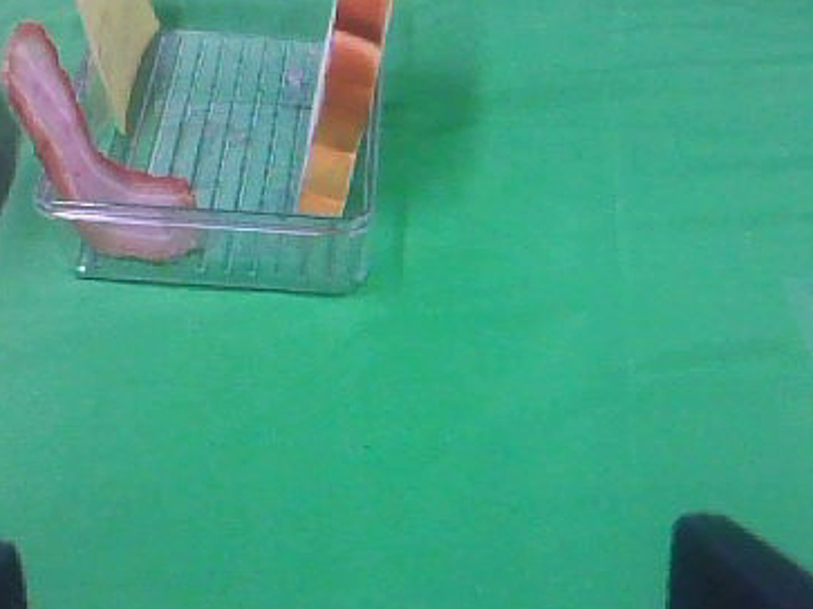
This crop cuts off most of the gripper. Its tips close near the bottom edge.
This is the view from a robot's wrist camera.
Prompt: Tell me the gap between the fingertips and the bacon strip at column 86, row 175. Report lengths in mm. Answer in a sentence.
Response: The gap from the gripper tips to the bacon strip at column 86, row 175 is around 360 mm.

